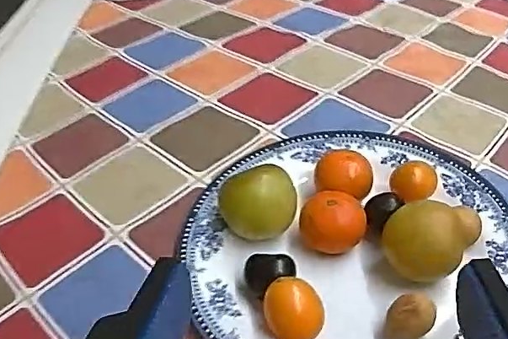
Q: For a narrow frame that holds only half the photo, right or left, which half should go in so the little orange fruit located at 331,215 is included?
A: right
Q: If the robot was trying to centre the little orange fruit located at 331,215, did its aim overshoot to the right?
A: no
